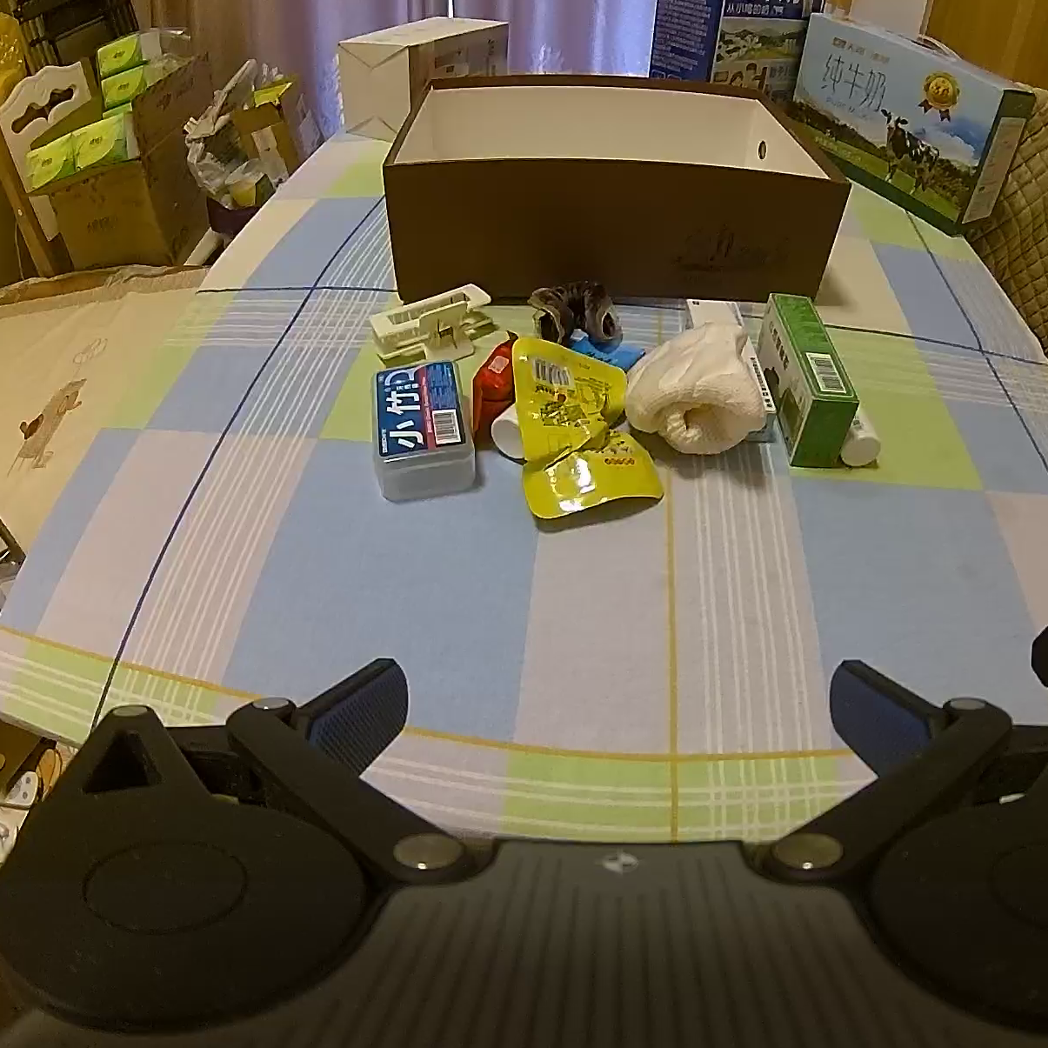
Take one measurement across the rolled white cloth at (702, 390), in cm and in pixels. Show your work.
Physical size: about 7.6 cm
Edges: (628, 421), (752, 371)
Size in pixels = sqrt((752 - 628)^2 + (421 - 371)^2) = 134 px
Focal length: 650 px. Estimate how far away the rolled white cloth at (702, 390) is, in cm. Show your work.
Depth = focal length * physical size / size in pixels = 650 * 7.6 / 134 = 36.9 cm
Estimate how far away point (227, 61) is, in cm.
124.4
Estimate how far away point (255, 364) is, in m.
0.419
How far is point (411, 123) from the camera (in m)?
0.458
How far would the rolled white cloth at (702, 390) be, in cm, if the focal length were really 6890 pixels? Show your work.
Depth = focal length * physical size / size in pixels = 6890 * 7.6 / 134 = 390.8 cm
